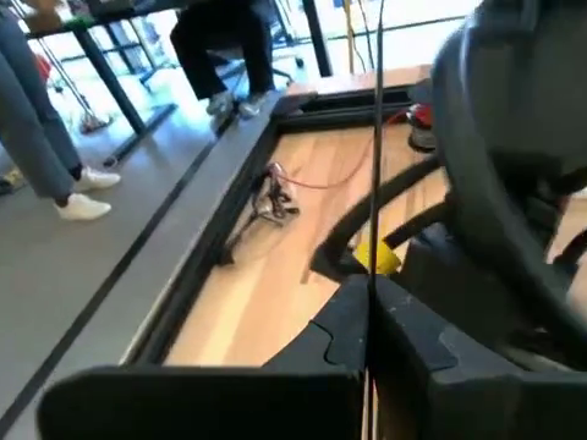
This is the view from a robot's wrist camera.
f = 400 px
Checking the point at (510, 401) against the point at (69, 86), the one with less depth is the point at (510, 401).
The point at (114, 194) lies at roughly 259.2 cm from the camera.
Between the point at (528, 309) and the point at (135, 212), the one that comes first in depth is the point at (528, 309).
The picture puts the point at (295, 276) at a depth of 37.0 cm.
